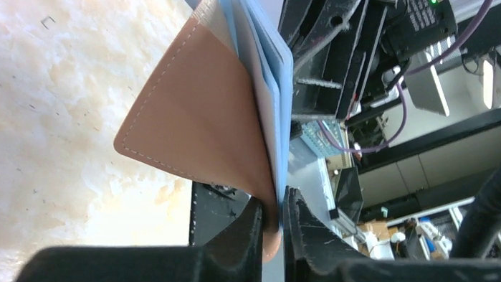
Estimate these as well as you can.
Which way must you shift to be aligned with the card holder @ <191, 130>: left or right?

left

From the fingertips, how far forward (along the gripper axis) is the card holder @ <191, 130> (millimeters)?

10

